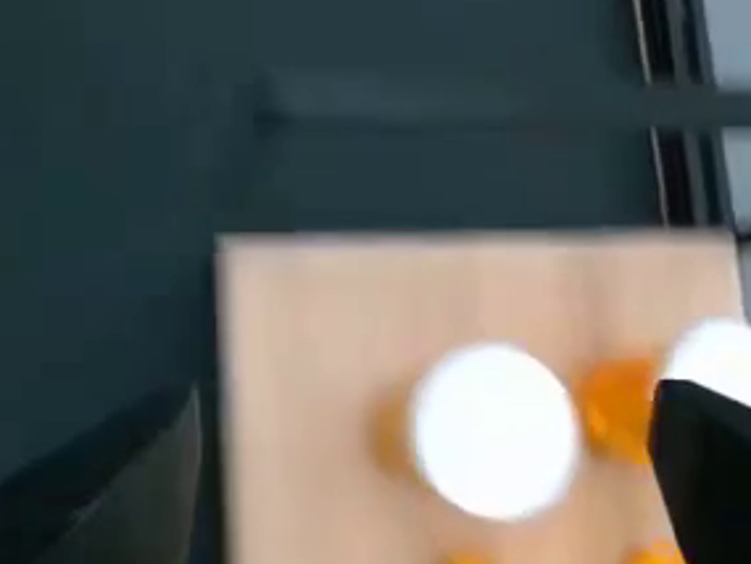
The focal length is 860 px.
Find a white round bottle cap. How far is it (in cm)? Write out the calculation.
Pixel: (491, 436)
Endpoints: (495, 343), (495, 520)
Size in the image = 520 − 343 = 177 px
True size ≈ 4.6 cm
Distance from the camera = focal length × true size ÷ size in the image = 860 × 4.6 ÷ 177 = 22.4 cm
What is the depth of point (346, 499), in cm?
27.9
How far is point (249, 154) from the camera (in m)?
0.34
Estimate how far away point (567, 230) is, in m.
0.36
